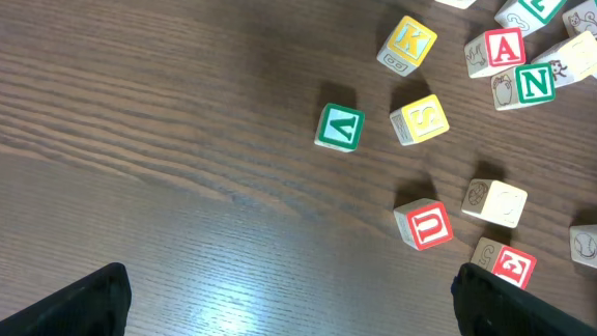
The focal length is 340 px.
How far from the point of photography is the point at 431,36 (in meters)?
0.262

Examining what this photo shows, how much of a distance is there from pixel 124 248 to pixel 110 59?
0.161m

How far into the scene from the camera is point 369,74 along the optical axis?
29.1 cm

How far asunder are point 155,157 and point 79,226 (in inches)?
3.44

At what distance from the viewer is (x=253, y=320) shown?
28.3 centimetres

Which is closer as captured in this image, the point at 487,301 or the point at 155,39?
the point at 487,301

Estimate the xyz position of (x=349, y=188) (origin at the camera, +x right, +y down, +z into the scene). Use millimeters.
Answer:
(43, 17, 288)

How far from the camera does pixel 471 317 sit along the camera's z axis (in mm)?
91

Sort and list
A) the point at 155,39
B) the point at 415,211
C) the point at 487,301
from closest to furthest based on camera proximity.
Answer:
the point at 487,301, the point at 415,211, the point at 155,39

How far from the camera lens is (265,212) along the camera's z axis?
0.284 metres

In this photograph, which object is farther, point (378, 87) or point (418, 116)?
point (378, 87)

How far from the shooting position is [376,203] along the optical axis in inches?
11.39

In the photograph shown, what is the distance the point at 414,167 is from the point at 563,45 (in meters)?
0.148

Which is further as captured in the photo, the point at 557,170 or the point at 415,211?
the point at 557,170

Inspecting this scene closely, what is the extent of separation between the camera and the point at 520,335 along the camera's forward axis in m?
0.073

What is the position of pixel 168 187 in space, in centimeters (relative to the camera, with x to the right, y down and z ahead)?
(-11.0, 1.6, 28.1)

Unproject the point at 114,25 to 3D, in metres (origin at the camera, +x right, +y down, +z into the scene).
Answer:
(-0.158, -0.122, 0.281)

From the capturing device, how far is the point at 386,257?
0.289 meters

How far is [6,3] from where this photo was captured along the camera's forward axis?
27.6 cm

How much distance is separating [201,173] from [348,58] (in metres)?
0.160

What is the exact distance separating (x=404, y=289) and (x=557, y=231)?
0.468 feet

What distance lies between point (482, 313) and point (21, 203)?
338 mm

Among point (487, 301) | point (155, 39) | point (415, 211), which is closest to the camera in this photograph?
point (487, 301)
